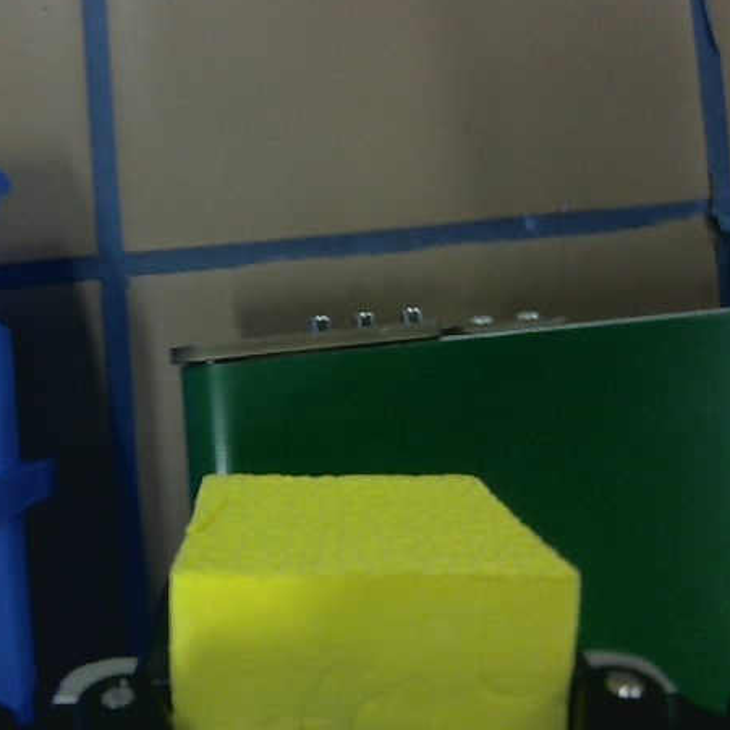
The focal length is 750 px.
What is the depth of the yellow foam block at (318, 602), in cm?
10.8
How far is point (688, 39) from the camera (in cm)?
30.0
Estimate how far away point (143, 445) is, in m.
0.292
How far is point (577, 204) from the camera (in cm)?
29.7
